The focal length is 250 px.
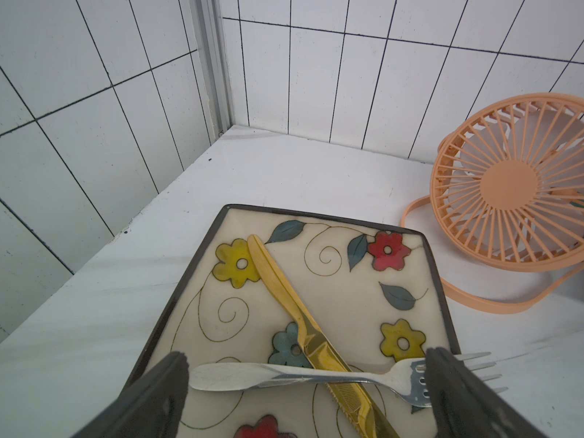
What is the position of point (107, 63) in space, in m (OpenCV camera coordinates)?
(-0.208, -0.164, 0.276)

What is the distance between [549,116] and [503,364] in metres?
0.19

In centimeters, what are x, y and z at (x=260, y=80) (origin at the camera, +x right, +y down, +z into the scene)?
(-5.3, -21.8, 41.2)

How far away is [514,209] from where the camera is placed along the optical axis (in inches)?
8.86

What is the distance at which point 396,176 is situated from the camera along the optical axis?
0.35 metres

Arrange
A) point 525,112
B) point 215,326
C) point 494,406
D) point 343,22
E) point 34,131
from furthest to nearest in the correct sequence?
point 343,22
point 34,131
point 525,112
point 215,326
point 494,406

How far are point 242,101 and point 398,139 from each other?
0.28m

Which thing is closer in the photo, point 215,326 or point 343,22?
point 215,326

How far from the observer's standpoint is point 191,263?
218 millimetres

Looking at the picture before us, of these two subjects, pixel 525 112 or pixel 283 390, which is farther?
pixel 525 112

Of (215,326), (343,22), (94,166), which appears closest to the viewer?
(215,326)

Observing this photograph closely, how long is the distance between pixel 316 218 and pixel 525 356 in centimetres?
20.2

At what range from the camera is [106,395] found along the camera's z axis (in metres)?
0.16

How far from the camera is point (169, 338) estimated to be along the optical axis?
0.18m

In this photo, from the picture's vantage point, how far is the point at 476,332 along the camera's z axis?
0.661 ft

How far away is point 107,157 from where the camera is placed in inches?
11.79

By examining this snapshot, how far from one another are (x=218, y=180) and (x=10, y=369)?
0.750 feet

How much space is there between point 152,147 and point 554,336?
487mm

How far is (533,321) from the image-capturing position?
21.1cm

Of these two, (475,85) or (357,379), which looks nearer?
(357,379)

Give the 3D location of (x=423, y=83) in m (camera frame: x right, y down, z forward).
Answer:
(0.189, -0.182, 0.351)

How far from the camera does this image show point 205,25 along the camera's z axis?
366 millimetres

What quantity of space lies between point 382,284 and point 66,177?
13.36 inches
